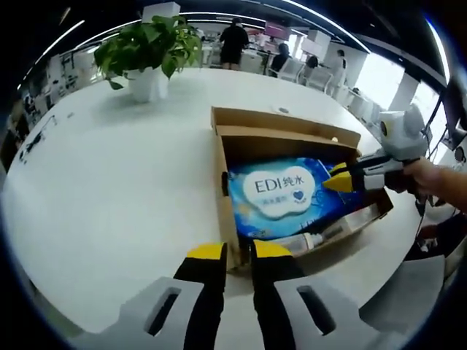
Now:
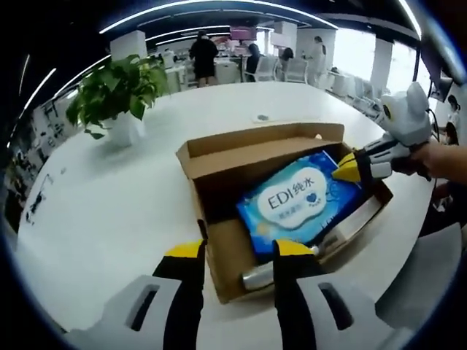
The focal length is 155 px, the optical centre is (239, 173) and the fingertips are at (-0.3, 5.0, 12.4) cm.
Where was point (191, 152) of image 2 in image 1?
[217, 119]
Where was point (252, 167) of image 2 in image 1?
[267, 144]
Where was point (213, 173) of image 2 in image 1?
[241, 136]
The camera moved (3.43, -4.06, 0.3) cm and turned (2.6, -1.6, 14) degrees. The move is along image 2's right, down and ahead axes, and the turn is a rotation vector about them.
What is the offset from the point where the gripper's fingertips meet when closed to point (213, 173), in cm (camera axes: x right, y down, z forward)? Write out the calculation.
Match in image 1: (241, 136)
Lens distortion: small
Corrected for the turn = (241, 136) rotated by (-2.6, 1.6, -14) degrees = (237, 143)
Disparity in y = 143 - 173 = -30 px
Pixels from centre = 143 - 173 = -30 px
Depth = (focal length * move down - pixels from centre * move ahead) / disparity = (155 * (-4.06) - (-30) * 0.3) / (-30) = (-629.3 - (-9)) / (-30) = -620.3 / (-30) = 20.7 cm
Right of the camera = (x - centre x) * depth / focal length = (213 - 239) * 20.7 / 155 = -3.5 cm
Down from the camera = (y - centre y) * depth / focal length = (173 - 173) * 20.7 / 155 = 0.0 cm
Offset = (right, down, depth) - fingertips = (-3.5, 0.0, 20.7) - (-0.3, 5.0, 12.4) = (-3.2, -5.0, 8.3) cm
Is that point where the fingertips would close? no
